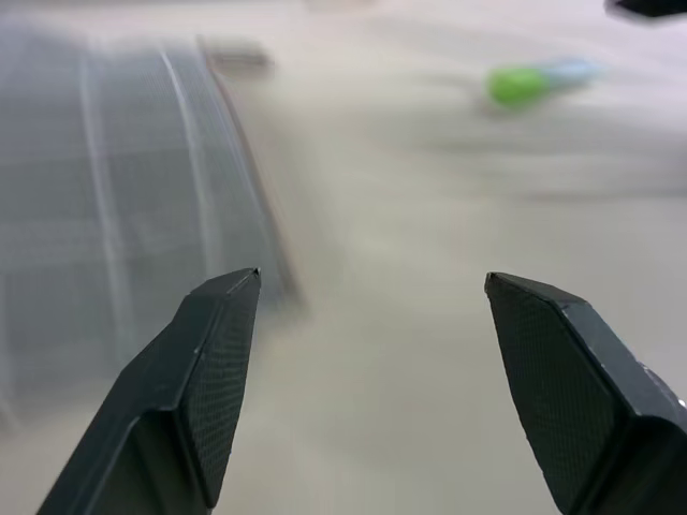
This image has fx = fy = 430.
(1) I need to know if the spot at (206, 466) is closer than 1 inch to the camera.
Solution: nope
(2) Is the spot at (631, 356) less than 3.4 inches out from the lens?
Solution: yep
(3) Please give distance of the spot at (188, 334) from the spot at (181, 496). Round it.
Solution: Around 1 inch.
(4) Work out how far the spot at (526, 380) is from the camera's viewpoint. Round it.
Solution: It's about 3 inches away.
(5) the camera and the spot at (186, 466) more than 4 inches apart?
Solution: nope
